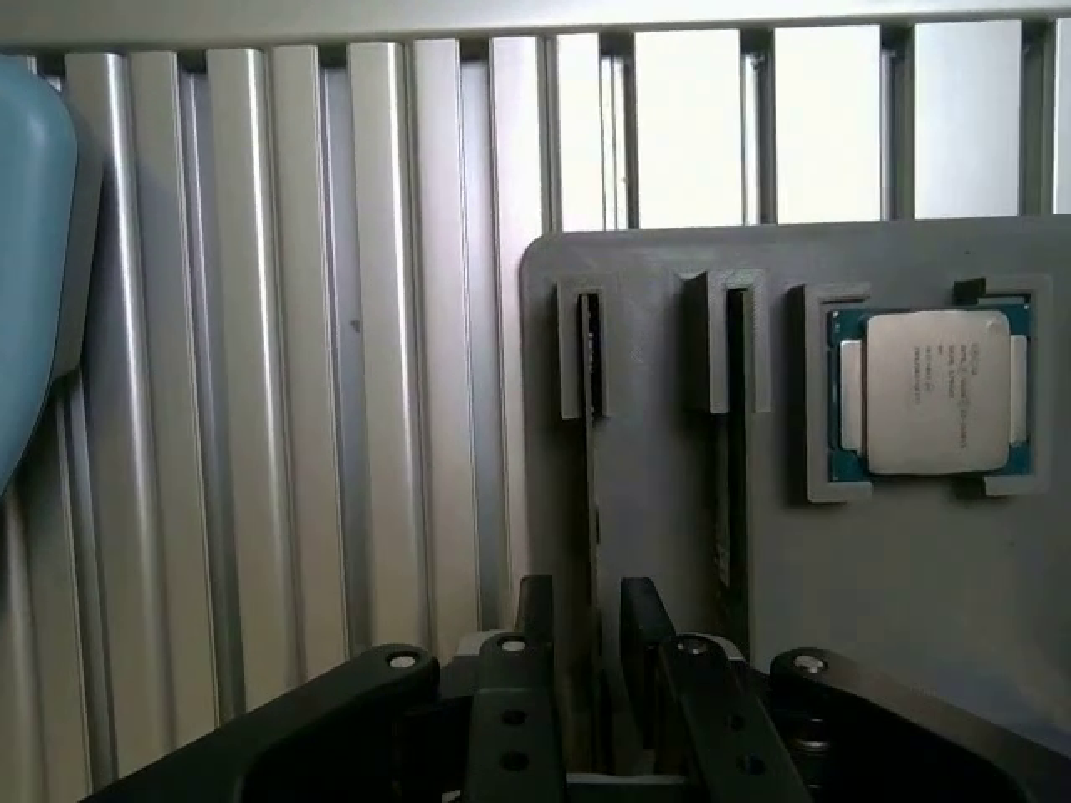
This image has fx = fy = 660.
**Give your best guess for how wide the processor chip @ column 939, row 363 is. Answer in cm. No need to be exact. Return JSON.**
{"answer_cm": 4}

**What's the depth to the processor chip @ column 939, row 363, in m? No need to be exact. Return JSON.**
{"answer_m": 0.17}

